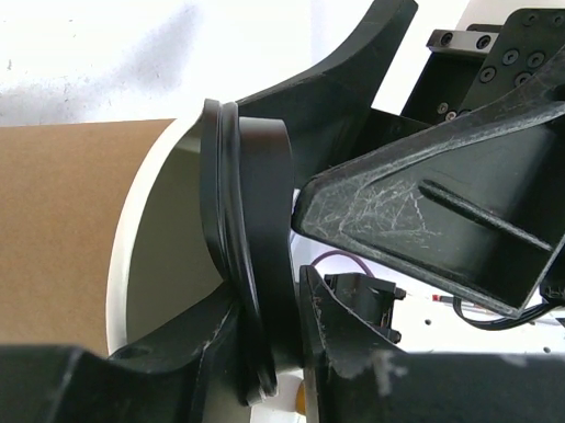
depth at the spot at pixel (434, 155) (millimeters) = 109
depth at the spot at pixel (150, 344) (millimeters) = 78
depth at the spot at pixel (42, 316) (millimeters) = 105
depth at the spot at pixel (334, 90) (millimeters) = 185
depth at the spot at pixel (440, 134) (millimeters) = 111
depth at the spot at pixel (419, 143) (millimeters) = 109
